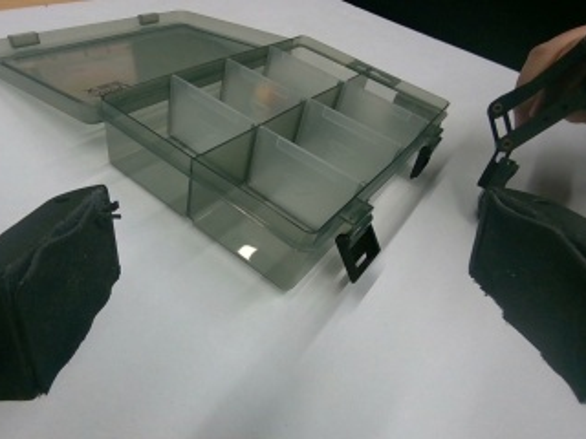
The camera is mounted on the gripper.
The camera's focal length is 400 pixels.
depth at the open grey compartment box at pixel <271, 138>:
20.4 centimeters
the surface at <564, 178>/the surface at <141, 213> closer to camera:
the surface at <141, 213>
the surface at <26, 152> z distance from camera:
20.9 centimeters
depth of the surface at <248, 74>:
25.4 centimeters
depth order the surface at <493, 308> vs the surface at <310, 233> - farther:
the surface at <493, 308>
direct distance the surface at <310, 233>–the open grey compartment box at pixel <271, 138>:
6.8 centimeters
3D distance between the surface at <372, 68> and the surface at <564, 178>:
19.3 centimeters
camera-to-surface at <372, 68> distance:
31.2 centimeters
